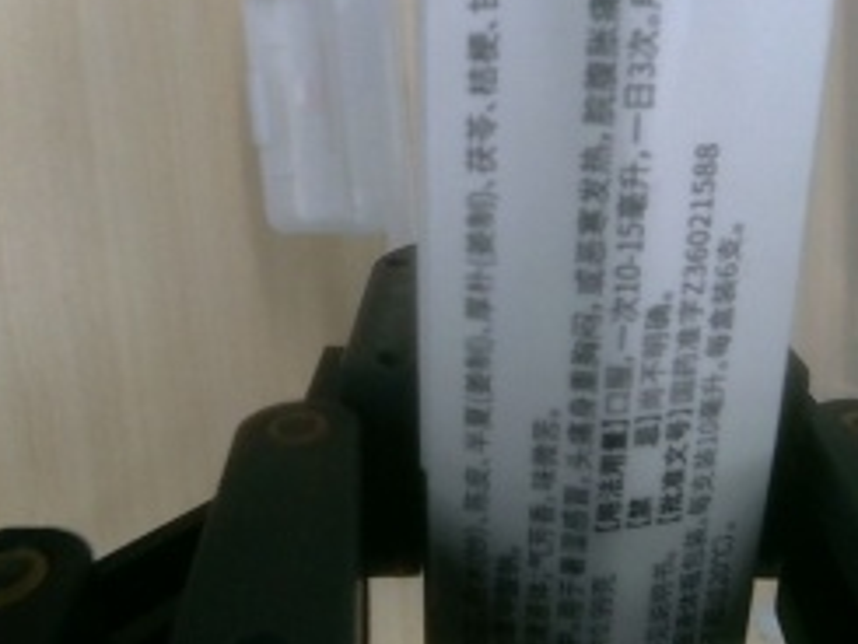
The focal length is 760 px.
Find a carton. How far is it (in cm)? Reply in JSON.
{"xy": [621, 148], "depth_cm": 5.7}
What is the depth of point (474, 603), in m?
0.072
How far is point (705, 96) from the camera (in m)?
0.057
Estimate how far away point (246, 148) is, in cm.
26.5
